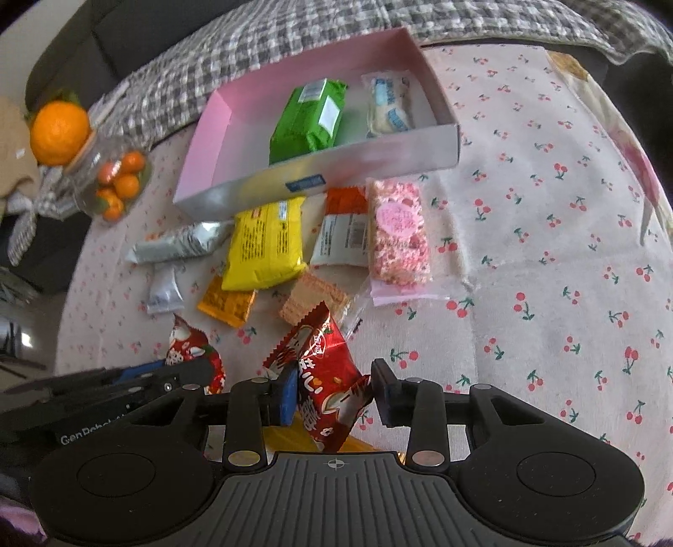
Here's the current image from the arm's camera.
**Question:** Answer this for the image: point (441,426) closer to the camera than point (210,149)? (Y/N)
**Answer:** Y

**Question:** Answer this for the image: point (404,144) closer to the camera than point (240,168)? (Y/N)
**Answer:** Y

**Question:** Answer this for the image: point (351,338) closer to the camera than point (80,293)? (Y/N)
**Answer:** Y

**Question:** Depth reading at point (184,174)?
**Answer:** The range from the camera to point (184,174) is 271 millimeters.

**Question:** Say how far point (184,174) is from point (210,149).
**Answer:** Point (184,174) and point (210,149) are 63 millimeters apart.

